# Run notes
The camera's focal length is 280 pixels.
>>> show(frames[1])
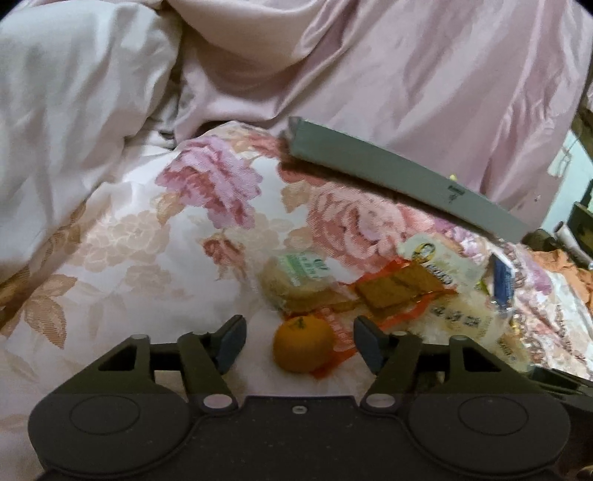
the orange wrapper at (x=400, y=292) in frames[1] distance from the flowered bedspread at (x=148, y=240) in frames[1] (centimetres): 19.9
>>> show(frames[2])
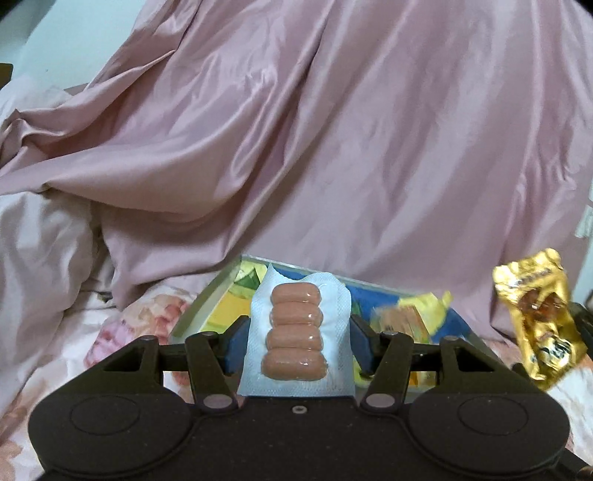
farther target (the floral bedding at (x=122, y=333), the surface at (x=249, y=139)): surface at (x=249, y=139)
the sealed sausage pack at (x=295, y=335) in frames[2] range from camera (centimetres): 13.5
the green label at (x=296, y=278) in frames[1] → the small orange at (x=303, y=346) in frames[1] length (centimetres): 5.9
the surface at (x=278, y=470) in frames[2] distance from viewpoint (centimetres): 4.0
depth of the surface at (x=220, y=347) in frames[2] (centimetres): 9.9
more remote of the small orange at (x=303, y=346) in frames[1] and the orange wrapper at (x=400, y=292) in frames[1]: orange wrapper
